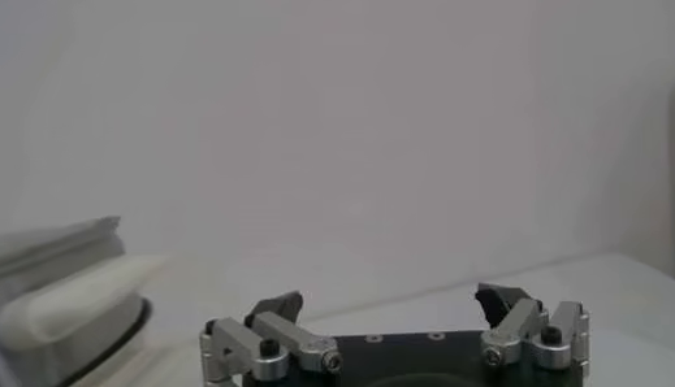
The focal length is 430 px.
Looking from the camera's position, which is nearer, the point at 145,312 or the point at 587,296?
the point at 145,312

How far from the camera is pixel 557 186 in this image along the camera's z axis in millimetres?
538

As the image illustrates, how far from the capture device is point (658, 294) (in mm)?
416

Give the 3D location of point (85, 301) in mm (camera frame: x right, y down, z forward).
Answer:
(-126, 54, 222)

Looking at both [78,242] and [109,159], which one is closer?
[78,242]

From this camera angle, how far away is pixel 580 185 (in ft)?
1.749

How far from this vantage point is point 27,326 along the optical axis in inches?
8.11

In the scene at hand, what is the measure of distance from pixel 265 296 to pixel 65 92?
392 mm

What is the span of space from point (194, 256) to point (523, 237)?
0.458 meters

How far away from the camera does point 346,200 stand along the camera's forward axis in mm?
584

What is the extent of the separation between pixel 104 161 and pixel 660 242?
2.492 feet

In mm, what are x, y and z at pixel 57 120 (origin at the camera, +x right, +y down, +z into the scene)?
(-384, -101, 615)

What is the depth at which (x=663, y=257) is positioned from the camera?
0.533m

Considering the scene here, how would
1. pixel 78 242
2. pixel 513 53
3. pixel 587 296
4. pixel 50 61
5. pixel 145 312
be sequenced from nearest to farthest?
1. pixel 78 242
2. pixel 145 312
3. pixel 587 296
4. pixel 513 53
5. pixel 50 61

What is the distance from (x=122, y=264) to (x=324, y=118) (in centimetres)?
34.9

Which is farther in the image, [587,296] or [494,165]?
[494,165]

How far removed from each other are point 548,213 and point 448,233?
13.4 cm

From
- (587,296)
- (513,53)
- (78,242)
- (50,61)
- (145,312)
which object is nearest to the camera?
(78,242)

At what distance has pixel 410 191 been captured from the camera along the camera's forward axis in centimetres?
57.0

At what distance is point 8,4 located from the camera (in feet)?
1.959

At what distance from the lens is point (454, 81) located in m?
0.530

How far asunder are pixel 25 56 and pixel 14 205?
209 millimetres

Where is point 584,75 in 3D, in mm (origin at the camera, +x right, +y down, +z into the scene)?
(305, -145, 508)
